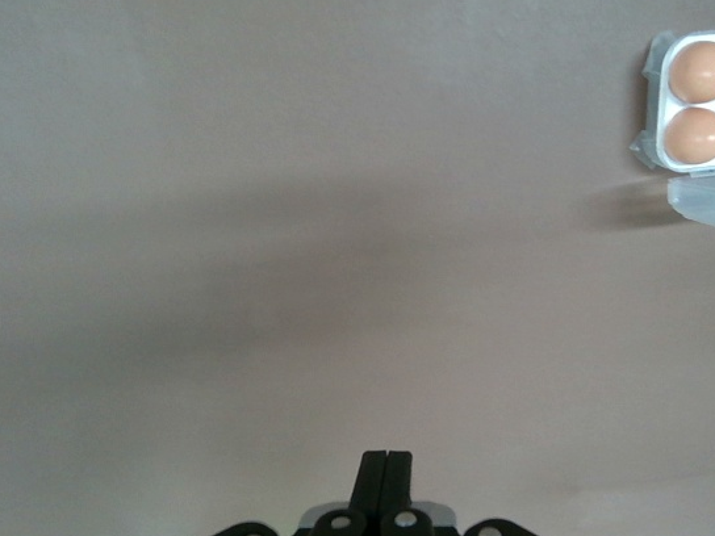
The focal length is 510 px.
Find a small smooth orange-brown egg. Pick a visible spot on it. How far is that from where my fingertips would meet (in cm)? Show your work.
Where the fingertips would meet: pixel (387, 480), depth ~ 16.4 cm
Small smooth orange-brown egg: pixel (702, 71), depth ~ 35.6 cm
Ahead = object depth - fingertip depth = 35.6 - 16.4 = 19.2 cm
Right of the fingertips ~ 21.0 cm
Down from the fingertips ~ -21.5 cm
Straight-line distance = sqrt(ahead**2 + right**2 + down**2) = sqrt(19.2**2 + 21.0**2 + (-21.5)**2) = 35.7 cm
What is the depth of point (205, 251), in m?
0.429
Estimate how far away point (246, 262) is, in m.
0.435
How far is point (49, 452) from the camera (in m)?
0.493
